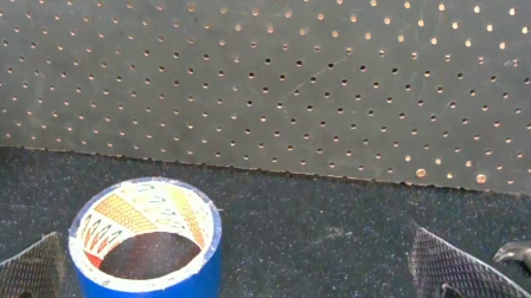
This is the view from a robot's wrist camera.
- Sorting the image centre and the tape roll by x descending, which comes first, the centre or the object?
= the centre
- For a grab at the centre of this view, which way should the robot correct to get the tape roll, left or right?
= left
